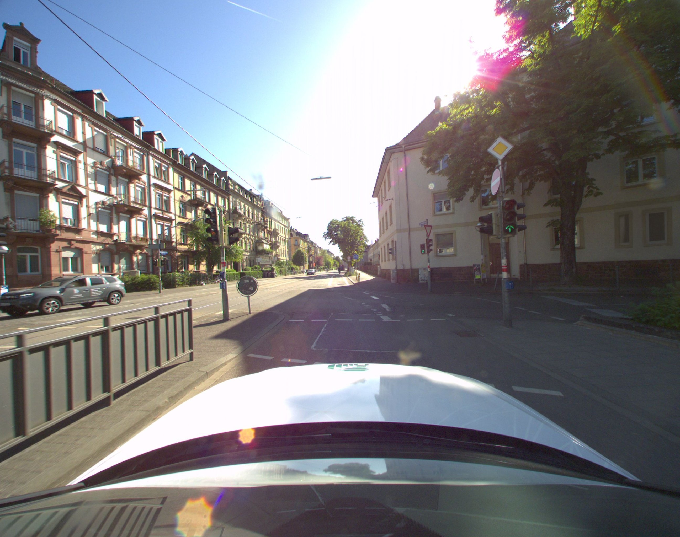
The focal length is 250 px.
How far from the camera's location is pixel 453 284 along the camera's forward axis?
16.1m

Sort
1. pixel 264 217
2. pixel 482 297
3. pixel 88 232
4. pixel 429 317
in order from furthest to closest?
pixel 264 217 > pixel 88 232 > pixel 482 297 > pixel 429 317

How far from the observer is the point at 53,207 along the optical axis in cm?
1925

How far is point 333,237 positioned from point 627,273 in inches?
1872

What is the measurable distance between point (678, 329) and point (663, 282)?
125 centimetres

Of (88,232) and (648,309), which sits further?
(88,232)

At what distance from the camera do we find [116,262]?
24448 mm

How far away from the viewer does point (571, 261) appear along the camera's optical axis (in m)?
12.3

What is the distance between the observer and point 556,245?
1288 centimetres

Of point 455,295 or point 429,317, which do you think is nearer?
point 429,317

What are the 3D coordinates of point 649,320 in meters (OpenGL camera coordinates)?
(5.91, -1.02, -4.95)

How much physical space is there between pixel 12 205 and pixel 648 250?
38.9m

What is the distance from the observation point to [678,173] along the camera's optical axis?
40.7 ft

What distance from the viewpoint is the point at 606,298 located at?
9137 mm

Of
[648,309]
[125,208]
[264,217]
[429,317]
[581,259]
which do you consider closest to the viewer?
[648,309]

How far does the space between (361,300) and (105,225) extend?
26411 millimetres

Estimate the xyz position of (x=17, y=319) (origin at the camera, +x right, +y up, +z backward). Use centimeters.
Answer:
(-1295, -206, -1006)

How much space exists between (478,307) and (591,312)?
2815 mm

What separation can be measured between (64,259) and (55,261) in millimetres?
1227

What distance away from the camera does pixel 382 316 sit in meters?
7.99

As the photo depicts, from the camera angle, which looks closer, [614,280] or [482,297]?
[482,297]

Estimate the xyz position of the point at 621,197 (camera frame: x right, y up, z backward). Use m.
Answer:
(14.85, 3.67, -13.68)

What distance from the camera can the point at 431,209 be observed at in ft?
61.5
